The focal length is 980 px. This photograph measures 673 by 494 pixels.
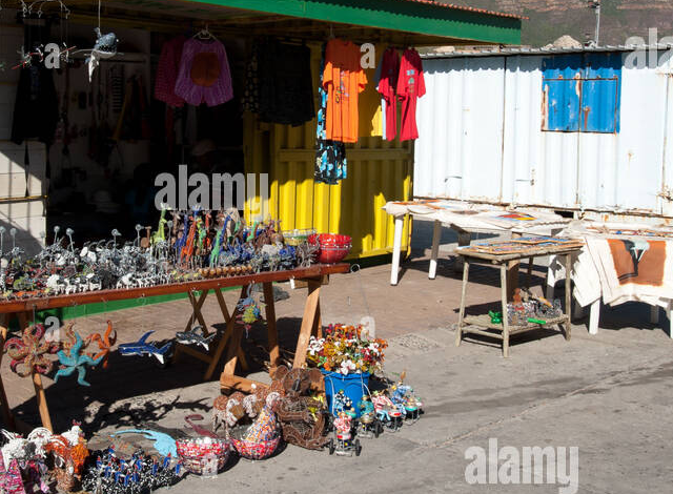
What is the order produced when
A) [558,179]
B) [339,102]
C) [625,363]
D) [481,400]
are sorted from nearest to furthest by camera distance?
[481,400] → [625,363] → [339,102] → [558,179]

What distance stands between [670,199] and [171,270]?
520 inches

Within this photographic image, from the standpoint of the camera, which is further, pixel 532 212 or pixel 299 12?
pixel 532 212

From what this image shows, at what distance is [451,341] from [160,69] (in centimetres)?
397

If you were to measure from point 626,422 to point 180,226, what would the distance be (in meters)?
3.31

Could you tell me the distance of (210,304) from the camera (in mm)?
10114

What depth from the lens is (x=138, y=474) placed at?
5101mm

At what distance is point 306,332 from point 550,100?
12.2 m

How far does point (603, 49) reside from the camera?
17404mm

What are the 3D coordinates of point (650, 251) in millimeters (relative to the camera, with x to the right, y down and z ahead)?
(2862, 43, 9481)

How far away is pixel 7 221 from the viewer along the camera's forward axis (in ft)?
28.9

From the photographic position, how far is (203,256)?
654cm

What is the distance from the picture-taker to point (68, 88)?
1072 centimetres

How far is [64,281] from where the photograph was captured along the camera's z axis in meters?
5.64

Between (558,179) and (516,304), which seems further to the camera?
(558,179)

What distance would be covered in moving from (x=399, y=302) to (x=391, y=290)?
65 centimetres

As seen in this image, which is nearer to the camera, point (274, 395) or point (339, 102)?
point (274, 395)

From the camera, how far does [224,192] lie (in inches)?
445

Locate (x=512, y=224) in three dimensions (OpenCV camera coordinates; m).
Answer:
(1.81, -0.24, 10.53)

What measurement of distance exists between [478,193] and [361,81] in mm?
8481

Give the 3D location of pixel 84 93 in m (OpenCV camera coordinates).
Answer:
(-2.86, -1.76, 10.91)

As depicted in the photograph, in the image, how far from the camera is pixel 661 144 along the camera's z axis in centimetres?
1739

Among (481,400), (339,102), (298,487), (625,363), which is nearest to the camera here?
(298,487)
